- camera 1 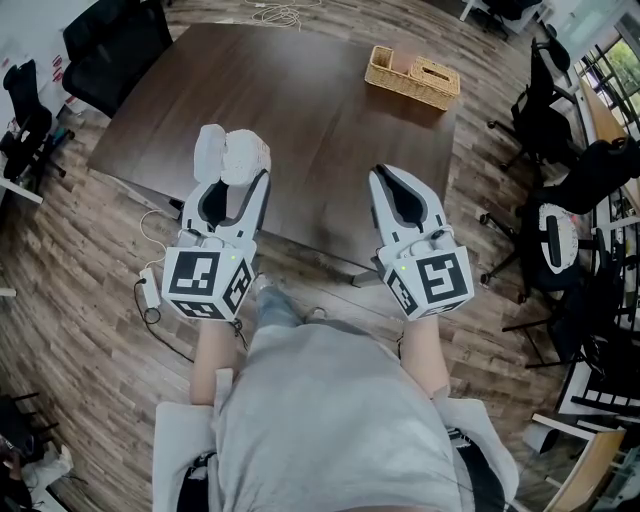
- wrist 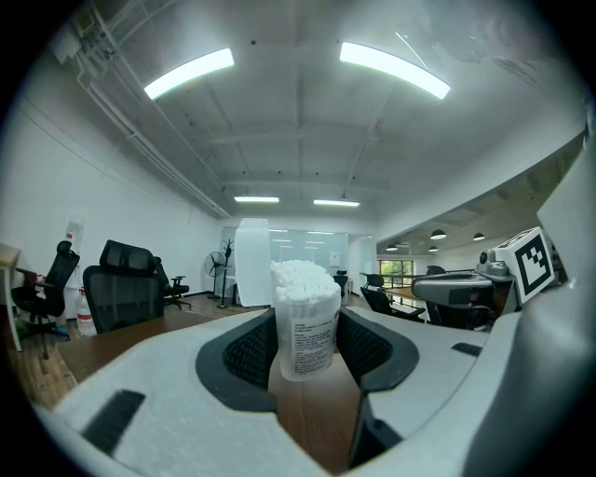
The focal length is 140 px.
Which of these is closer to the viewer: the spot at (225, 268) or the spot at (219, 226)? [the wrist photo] Going with the spot at (225, 268).
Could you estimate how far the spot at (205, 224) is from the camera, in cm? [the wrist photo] Estimated at 373 cm.
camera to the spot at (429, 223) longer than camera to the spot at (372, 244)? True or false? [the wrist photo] false
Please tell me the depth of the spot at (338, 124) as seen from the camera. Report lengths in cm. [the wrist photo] It's roughly 219 cm from the lens.
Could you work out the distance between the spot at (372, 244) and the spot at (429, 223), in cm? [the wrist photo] It's about 221 cm.
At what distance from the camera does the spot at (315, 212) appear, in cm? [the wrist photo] Around 464 cm.
